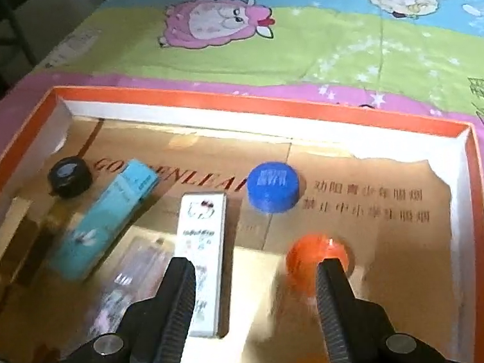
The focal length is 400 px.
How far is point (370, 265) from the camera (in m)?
0.20
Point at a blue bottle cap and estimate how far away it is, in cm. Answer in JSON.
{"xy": [271, 182], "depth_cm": 22.0}
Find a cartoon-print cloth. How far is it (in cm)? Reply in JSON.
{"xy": [310, 31], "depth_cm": 34.5}
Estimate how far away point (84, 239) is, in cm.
20.4
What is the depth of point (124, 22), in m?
0.40
